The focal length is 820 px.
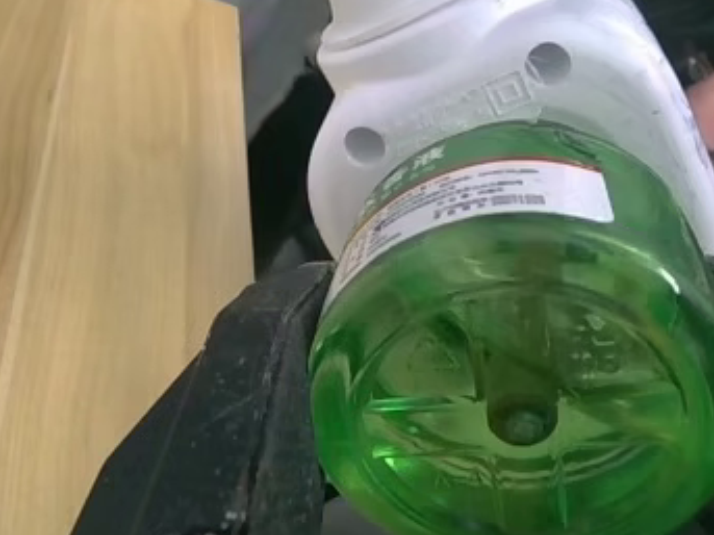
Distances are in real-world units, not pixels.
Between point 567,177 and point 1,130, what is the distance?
1.213 ft

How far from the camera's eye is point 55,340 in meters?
0.333

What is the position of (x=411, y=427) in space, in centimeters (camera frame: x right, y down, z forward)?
(0.6, 1.6, 8.7)

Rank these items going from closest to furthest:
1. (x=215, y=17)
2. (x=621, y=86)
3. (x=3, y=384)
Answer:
1. (x=621, y=86)
2. (x=3, y=384)
3. (x=215, y=17)

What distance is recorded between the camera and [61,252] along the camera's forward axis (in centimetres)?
36.5

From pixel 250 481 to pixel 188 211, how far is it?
1.202 feet

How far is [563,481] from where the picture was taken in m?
0.085

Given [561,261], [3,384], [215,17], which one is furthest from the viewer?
[215,17]

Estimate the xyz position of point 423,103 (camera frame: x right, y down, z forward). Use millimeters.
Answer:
(9, -23, 113)

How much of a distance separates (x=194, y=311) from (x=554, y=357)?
1.013ft

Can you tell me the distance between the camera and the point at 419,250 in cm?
7.9

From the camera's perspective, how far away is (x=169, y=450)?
6.7cm

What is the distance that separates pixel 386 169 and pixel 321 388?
42 mm

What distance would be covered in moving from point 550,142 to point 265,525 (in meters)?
0.057

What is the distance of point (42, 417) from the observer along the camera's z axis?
309 mm

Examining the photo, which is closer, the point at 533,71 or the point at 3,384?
the point at 533,71

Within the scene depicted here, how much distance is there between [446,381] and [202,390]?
0.082ft

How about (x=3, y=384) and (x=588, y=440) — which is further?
(x=3, y=384)

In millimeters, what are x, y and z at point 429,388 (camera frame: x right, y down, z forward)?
(7, 12, 85)

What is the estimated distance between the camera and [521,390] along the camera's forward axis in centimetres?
8.2

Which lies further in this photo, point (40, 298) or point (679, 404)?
point (40, 298)

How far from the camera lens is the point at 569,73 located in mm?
106

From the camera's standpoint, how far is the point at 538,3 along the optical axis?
0.353ft
